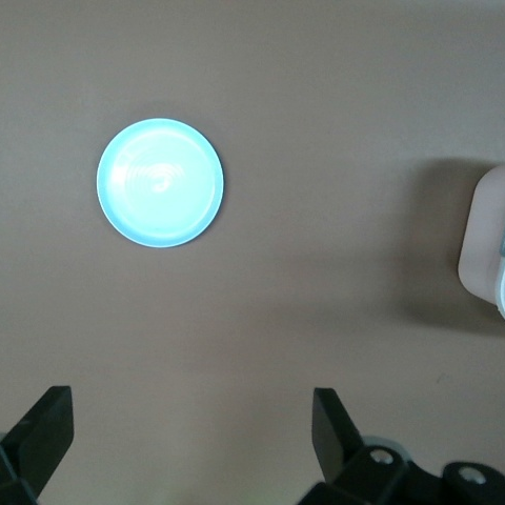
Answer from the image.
**Give the pixel coordinates of the blue plate.**
column 159, row 182

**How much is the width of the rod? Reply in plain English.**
I'd need a view that shows the rod, and this one doesn't.

